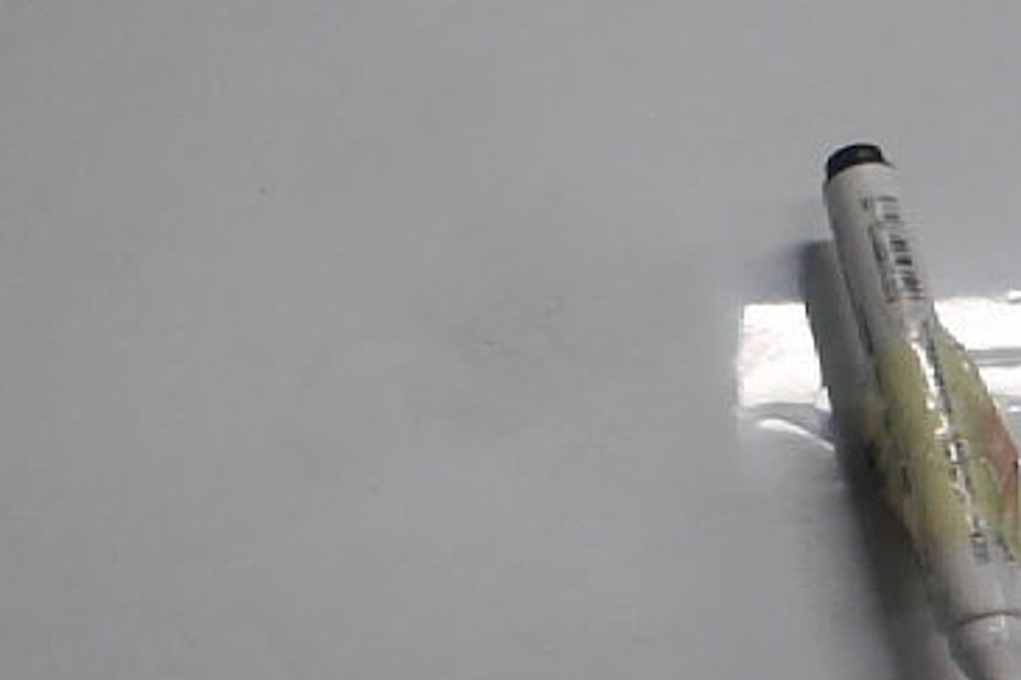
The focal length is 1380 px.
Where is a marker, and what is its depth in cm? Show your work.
Position in the image: (941, 446)
Opposite edges: (879, 478), (1003, 424)
Size in pixels = sqrt((1003 - 879)**2 + (478 - 424)**2) = 135 px
Actual size ~ 2.6 cm
Depth = focal length * actual size / size in pixels = 1380 * 2.6 / 135 = 26.6 cm
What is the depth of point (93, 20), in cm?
34.0
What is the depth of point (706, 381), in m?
0.300
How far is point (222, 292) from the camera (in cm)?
30.9
